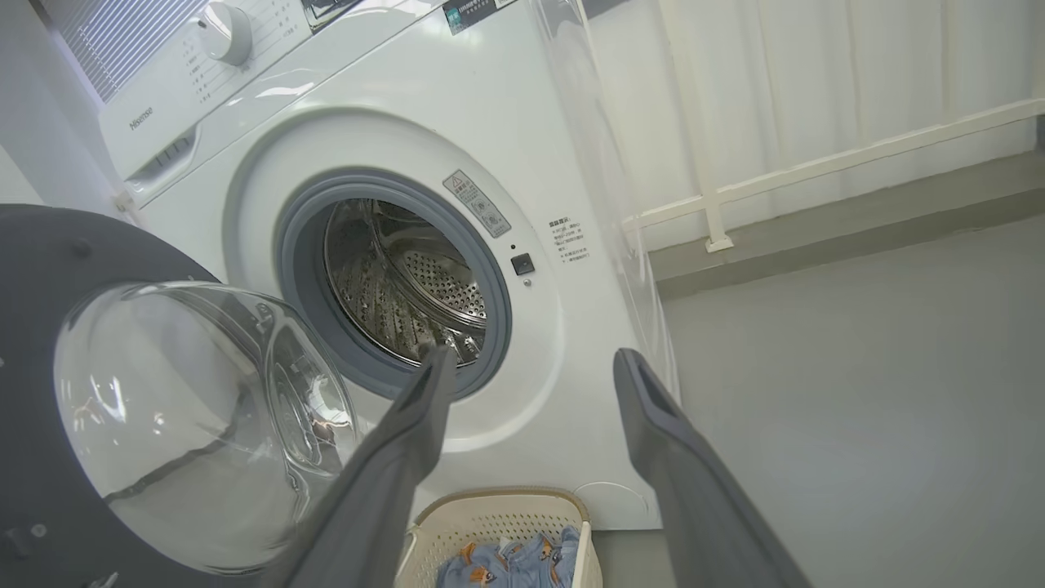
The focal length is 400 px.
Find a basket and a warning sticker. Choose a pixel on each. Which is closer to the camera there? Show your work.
Basket: at (513, 513), depth: about 58.7 cm
Warning sticker: at (459, 182), depth: about 40.7 cm
Comparison: 40.7 < 58.7
Answer: warning sticker
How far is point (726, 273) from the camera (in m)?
1.065
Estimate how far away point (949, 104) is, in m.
0.896
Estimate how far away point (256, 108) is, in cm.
41.2
